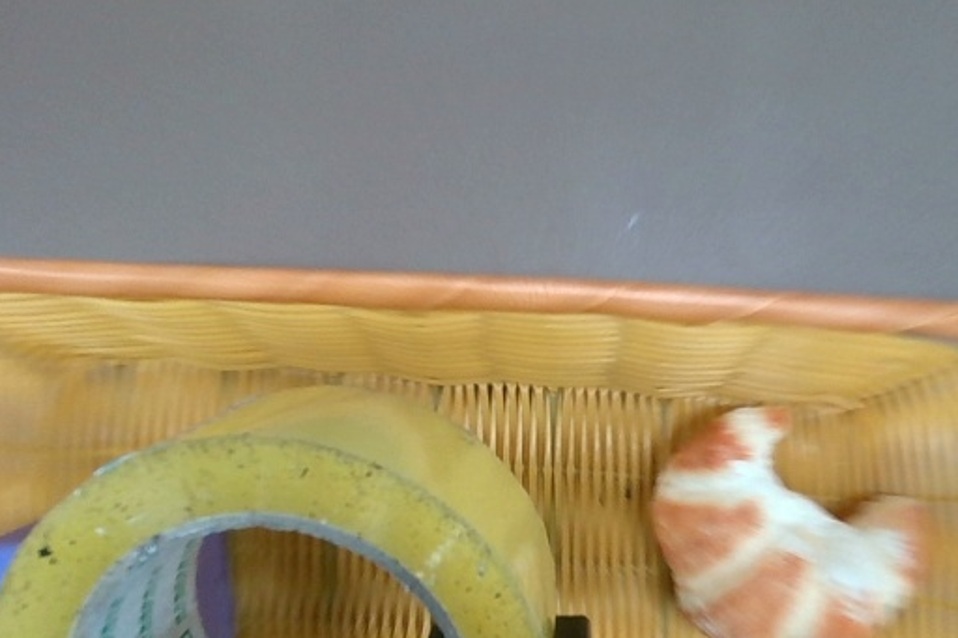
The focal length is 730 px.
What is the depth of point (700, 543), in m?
0.256
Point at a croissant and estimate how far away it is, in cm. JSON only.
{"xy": [781, 534], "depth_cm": 25.3}
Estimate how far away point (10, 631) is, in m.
0.126
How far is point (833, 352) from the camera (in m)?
0.241
